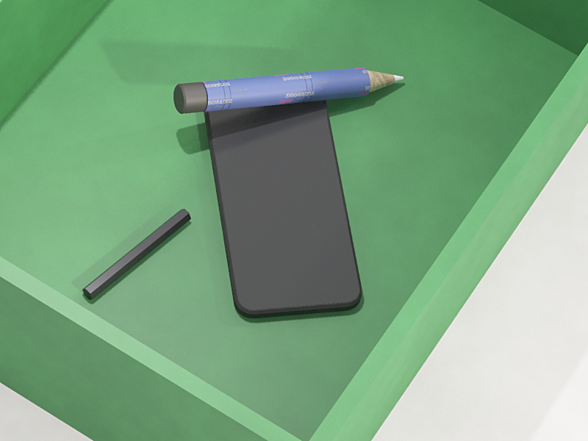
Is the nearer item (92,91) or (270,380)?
(270,380)

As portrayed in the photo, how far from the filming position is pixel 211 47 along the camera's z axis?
1380mm

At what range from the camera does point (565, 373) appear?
1.29 m

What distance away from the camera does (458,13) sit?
4.638 ft

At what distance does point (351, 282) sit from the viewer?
129.4cm

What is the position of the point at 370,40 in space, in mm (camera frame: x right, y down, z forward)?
(48, -112, 1396)

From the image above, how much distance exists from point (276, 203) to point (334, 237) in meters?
0.04

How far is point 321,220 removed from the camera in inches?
51.73

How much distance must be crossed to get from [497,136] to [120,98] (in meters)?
0.23

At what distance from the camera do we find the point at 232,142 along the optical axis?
133.6cm

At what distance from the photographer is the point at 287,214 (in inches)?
51.70

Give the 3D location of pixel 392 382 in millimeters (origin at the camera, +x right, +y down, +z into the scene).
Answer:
(53, 87, 1204)

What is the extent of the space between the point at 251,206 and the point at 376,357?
19.7 cm

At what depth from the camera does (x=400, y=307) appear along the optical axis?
129.8 cm

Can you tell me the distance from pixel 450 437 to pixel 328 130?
20.7 cm
